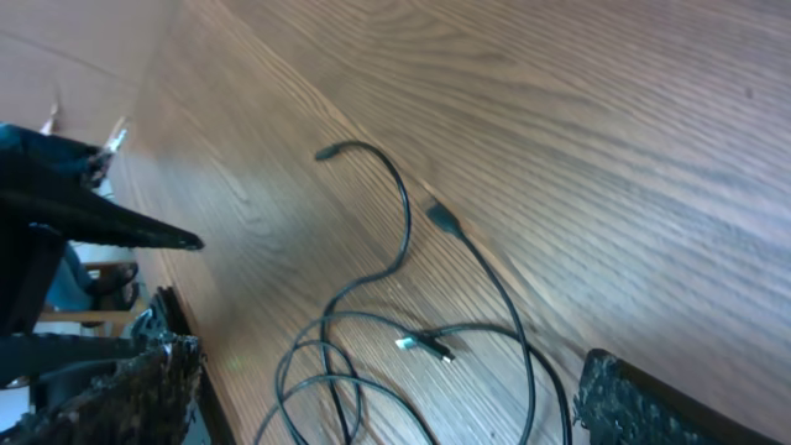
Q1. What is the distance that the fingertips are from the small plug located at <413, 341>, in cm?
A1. ~24.2 cm

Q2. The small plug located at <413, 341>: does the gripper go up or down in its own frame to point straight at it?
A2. down

